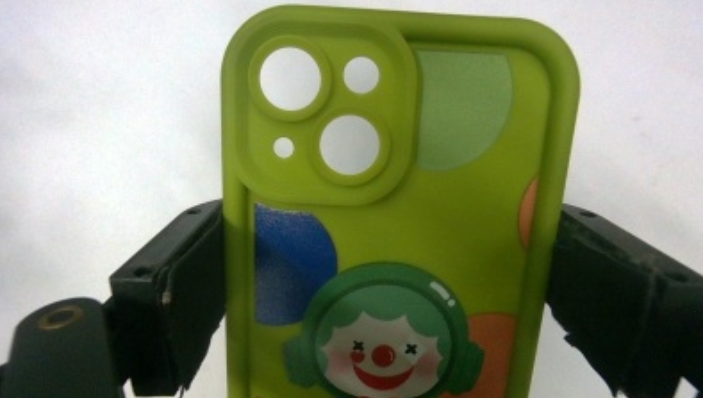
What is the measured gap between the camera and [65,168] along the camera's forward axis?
0.198 m

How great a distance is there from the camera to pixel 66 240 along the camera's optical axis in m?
0.191

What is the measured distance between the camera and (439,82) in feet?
0.246

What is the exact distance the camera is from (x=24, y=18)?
0.703 feet

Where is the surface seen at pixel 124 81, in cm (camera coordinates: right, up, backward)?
(-12.4, 6.4, -20.7)

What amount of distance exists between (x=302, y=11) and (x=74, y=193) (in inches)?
7.32

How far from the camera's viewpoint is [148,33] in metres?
0.212

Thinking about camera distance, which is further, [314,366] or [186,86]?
[186,86]

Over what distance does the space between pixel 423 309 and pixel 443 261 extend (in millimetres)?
11

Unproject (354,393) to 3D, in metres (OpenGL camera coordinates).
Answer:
(0.001, -0.043, -0.085)

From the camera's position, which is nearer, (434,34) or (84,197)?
(434,34)

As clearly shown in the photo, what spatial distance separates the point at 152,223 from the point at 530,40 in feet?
0.605

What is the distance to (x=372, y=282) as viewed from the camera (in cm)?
8.1

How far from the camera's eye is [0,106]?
20.5 cm

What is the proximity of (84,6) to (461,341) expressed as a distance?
260 mm

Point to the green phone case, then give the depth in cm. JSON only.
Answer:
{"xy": [395, 209], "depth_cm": 7.9}

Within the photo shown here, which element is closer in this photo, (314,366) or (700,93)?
(314,366)

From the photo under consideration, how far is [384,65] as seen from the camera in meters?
0.074
